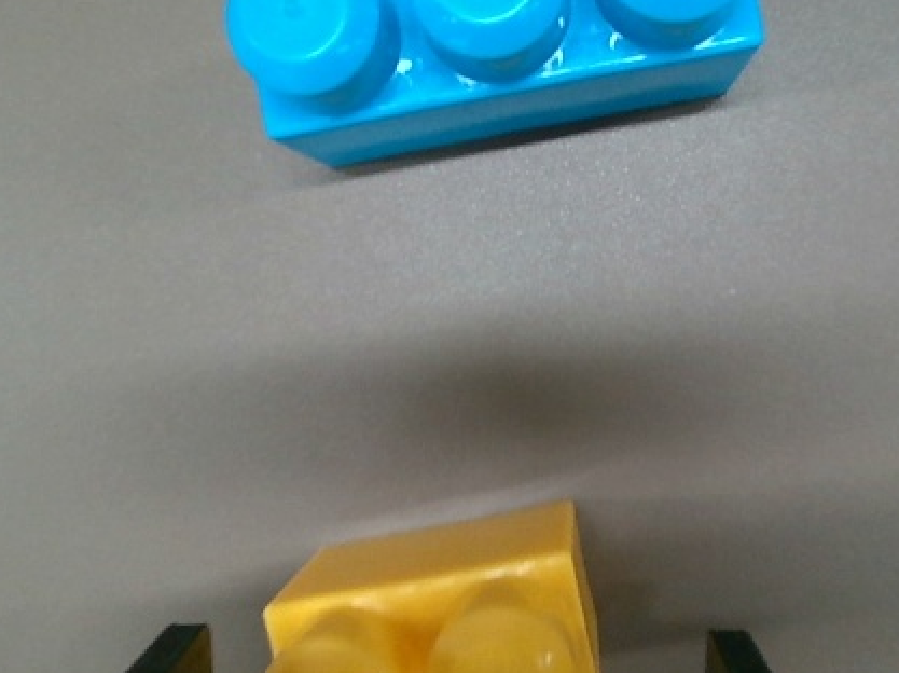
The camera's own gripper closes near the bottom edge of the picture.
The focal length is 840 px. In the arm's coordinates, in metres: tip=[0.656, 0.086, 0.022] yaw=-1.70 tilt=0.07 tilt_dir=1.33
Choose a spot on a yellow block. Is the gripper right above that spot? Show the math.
Yellow block: pixel (453, 628)
Spot straight below the gripper: (463, 646)
Offset right in the image ≈ 0.002 m
Offset up in the image ≈ 0.011 m
Image right, in the arm's axes = (cos(yaw), sin(yaw)) = (cos(-1.70), sin(-1.70)) = (-0.129, -0.992)
Image up, in the arm's axes = (-sin(yaw), cos(yaw)) = (0.992, -0.129)
Move = offset right × image right + offset up × image up = 0.002 × (-0.129, -0.992) + 0.011 × (0.992, -0.129) = (0.011, -0.003) m
Target = tip + move = (0.656, 0.086) + (0.011, -0.003) = (0.667, 0.083) m
Distance to move = √(0.011² + (-0.003)²) = 0.011 m
Lined up (within 0.02 m)? 0.011 < 0.02, so yes
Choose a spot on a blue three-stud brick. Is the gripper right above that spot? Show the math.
Blue three-stud brick: pixel (516, 18)
Spot straight below the gripper: (463, 646)
Offset right in the image ≈ 0.015 m
Offset up in the image ≈ 0.115 m
Image right, in the arm's axes = (cos(yaw), sin(yaw)) = (cos(-1.70), sin(-1.70)) = (-0.129, -0.992)
Image up, in the arm's axes = (-sin(yaw), cos(yaw)) = (0.992, -0.129)
Move = offset right × image right + offset up × image up = 0.015 × (-0.129, -0.992) + 0.115 × (0.992, -0.129) = (0.112, -0.030) m
Target = tip + move = (0.656, 0.086) + (0.112, -0.030) = (0.768, 0.056) m
Distance to move = √(0.112² + (-0.030)²) = 0.116 m
Lined up (within 0.02 m)? 0.116 ≥ 0.02, so no
